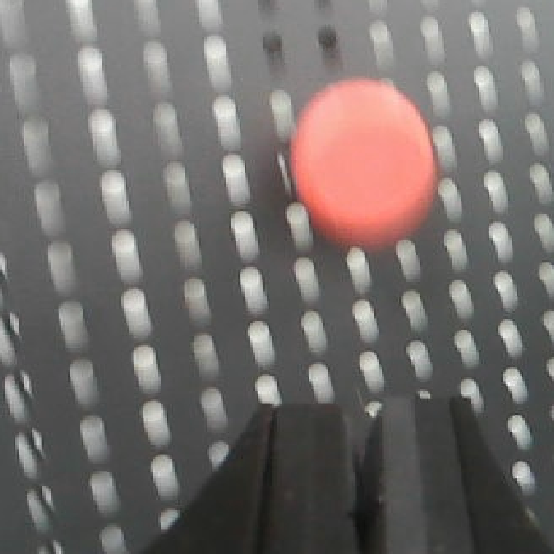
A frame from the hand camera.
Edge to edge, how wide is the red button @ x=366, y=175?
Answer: ~3.7 cm.
